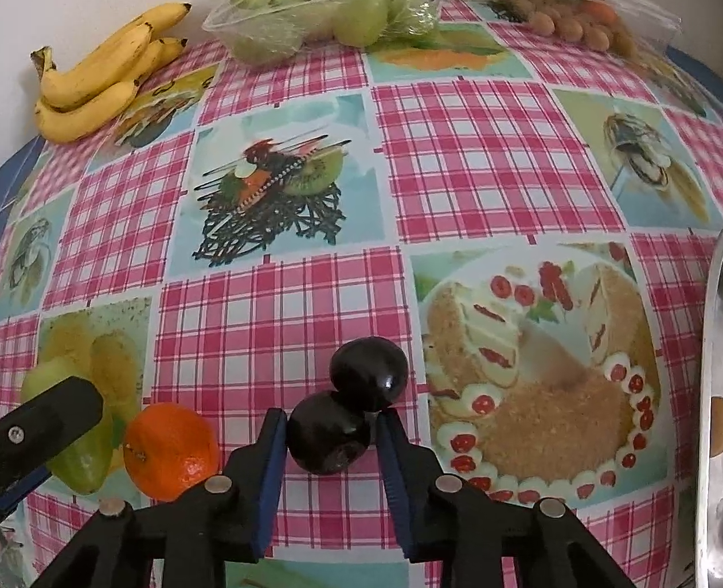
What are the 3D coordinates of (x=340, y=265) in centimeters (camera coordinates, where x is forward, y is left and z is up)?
(15.2, 0.9, 1.2)

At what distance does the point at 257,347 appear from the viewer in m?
0.14

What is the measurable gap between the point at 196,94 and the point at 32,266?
199 millimetres

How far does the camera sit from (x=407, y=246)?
0.15 metres

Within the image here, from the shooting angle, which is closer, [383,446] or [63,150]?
[383,446]

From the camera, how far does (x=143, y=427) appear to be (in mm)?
101

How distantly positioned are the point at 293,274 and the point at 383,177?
0.07 m

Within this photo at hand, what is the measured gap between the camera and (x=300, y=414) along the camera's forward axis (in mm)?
112

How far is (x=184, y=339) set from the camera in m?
0.15

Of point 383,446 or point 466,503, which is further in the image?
point 383,446

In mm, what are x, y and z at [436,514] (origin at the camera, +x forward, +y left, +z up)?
(67, -18, -49)

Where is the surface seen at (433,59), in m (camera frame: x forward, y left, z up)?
(0.207, -0.054, 0.167)

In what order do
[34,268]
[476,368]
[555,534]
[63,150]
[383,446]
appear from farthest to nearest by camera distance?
[63,150] → [34,268] → [476,368] → [383,446] → [555,534]

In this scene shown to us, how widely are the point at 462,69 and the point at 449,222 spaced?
5.29 inches

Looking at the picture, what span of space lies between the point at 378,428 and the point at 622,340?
0.11m

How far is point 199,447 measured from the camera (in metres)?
0.11

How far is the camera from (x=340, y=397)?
4.52 inches

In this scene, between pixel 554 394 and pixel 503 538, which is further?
pixel 554 394

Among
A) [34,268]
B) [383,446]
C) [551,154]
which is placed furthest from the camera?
[34,268]

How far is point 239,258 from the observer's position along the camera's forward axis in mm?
161

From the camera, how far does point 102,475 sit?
0.282 ft

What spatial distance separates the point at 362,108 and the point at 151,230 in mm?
145

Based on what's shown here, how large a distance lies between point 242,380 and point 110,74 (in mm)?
326
